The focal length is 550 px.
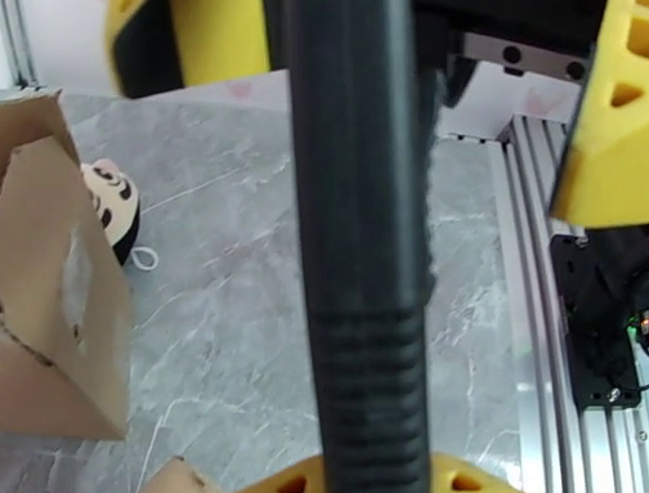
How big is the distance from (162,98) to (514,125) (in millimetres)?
455

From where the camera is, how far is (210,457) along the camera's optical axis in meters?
0.383

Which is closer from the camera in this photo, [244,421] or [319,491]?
[319,491]

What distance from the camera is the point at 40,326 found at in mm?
247

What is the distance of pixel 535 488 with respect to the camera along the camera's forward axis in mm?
376

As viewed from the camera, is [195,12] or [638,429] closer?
[195,12]

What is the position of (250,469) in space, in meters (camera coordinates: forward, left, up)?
(0.379, 0.059, -0.166)

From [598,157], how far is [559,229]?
1.751 ft

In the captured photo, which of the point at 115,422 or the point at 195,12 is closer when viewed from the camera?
the point at 195,12

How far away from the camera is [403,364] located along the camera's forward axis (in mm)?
61

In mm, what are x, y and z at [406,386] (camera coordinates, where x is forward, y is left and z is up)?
(61, -9, -16)

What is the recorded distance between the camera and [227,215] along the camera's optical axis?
53.5 centimetres

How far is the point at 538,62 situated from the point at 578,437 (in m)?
0.372

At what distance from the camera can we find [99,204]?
16.45 inches

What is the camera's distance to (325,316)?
0.202 feet

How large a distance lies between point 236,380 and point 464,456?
0.623 ft

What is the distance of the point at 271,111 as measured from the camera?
645mm

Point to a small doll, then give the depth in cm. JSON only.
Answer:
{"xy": [115, 207], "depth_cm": 43.0}
